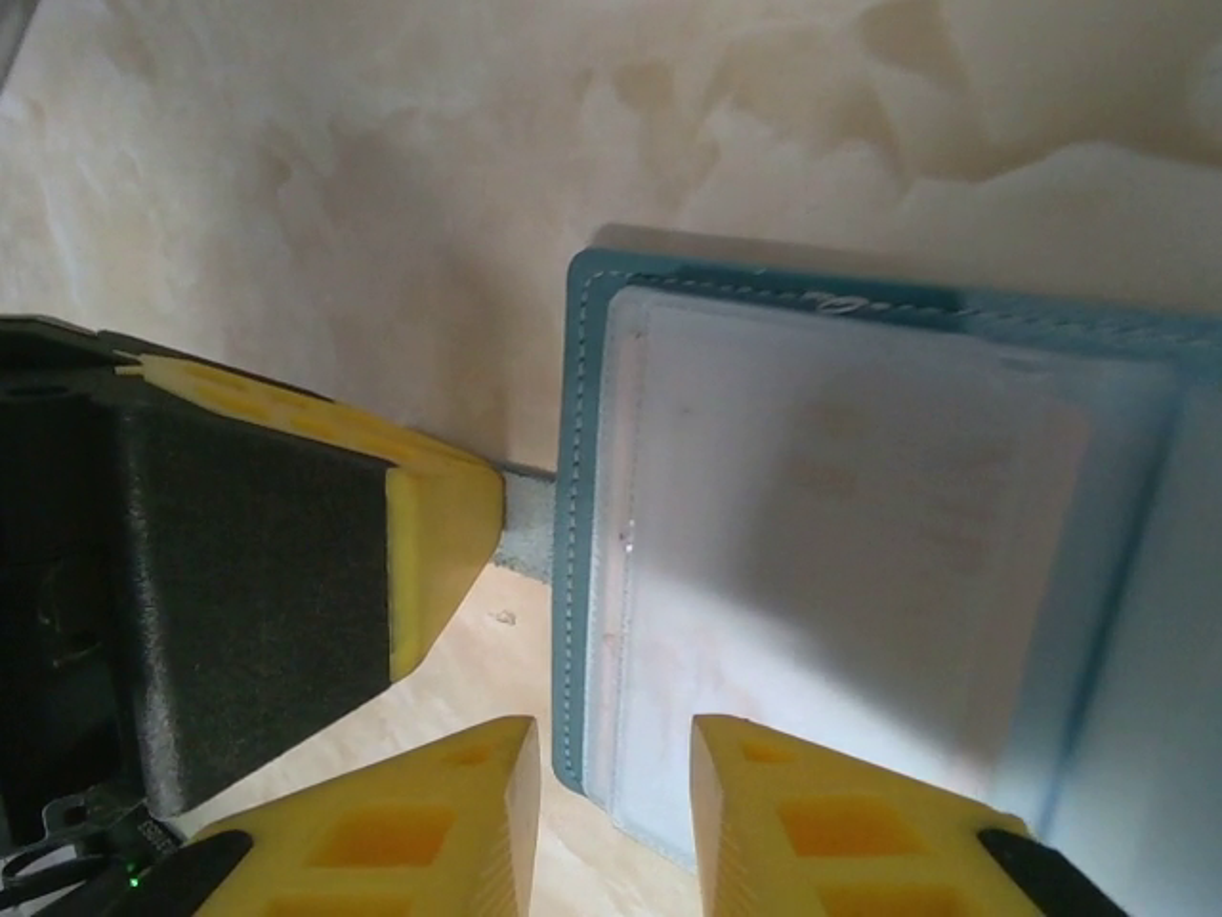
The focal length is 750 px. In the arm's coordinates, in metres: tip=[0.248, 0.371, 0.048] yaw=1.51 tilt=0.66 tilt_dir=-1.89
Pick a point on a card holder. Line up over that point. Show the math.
Card holder: at (589, 478)
Spot straight below the gripper: (727, 653)
Gap right in the image ~ -0.028 m
Gap up in the image ~ 0.022 m
Image right, in the arm's axes = (cos(yaw), sin(yaw)) = (cos(1.51), sin(1.51)) = (0.061, 0.998)
Image up, in the arm's axes = (-sin(yaw), cos(yaw)) = (-0.998, 0.061)
Move = gap right * image right + gap up * image up = -0.028 * (0.061, 0.998) + 0.022 * (-0.998, 0.061) = (-0.024, -0.027) m
Goal = tip + move = (0.248, 0.371) + (-0.024, -0.027) = (0.224, 0.344) m
Length of the move = sqrt((-0.024)**2 + (-0.027)**2) = 0.036 m
Lined up before moving (within 0.02 m)? 0.036 >= 0.02, so no
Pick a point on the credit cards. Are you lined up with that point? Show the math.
Credit cards: at (860, 516)
Spot straight below the gripper: (727, 653)
Gap right in the image ~ 0.017 m
Gap up in the image ~ 0.026 m
Image right, in the arm's axes = (cos(yaw), sin(yaw)) = (cos(1.51), sin(1.51)) = (0.061, 0.998)
Image up, in the arm's axes = (-sin(yaw), cos(yaw)) = (-0.998, 0.061)
Move = gap right * image right + gap up * image up = 0.017 * (0.061, 0.998) + 0.026 * (-0.998, 0.061) = (-0.025, 0.019) m
Goal = tip + move = (0.248, 0.371) + (-0.025, 0.019) = (0.223, 0.390) m
Length of the move = sqrt((-0.025)**2 + 0.019**2) = 0.031 m
Lined up (within 0.02 m)? 0.031 >= 0.02, so no
